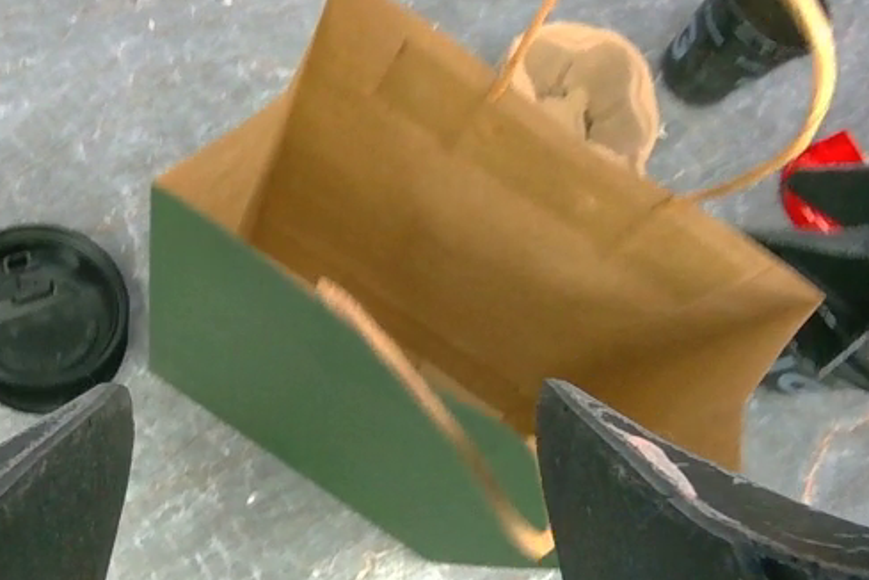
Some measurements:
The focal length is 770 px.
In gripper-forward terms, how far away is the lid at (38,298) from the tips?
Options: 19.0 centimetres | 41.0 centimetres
19.0 centimetres
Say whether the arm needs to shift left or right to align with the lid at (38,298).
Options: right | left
left
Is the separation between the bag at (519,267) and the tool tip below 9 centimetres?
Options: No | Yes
No
